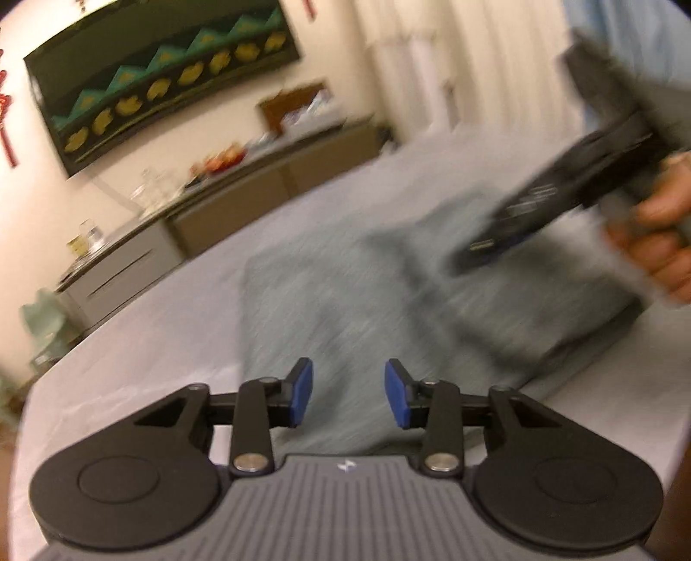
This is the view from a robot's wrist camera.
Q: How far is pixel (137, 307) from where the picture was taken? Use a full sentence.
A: Seen from the camera, pixel (137, 307) lies at a depth of 0.49 m.
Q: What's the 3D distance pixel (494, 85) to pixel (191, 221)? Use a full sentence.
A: The 3D distance between pixel (494, 85) and pixel (191, 221) comes to 1.80 m.
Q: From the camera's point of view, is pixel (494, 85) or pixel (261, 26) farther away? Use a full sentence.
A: In terms of distance to the camera, between pixel (261, 26) and pixel (494, 85) the larger belongs to pixel (494, 85).
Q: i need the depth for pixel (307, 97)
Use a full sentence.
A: From the viewpoint of this photo, pixel (307, 97) is 1.60 m away.
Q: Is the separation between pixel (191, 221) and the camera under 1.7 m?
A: yes
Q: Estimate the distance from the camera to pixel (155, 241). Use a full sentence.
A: The depth at pixel (155, 241) is 1.25 m.
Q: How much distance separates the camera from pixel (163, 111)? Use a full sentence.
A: The distance from the camera to pixel (163, 111) is 1.21 m.
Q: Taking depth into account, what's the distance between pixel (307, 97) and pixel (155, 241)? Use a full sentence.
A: The distance from pixel (307, 97) to pixel (155, 241) is 1.15 m.
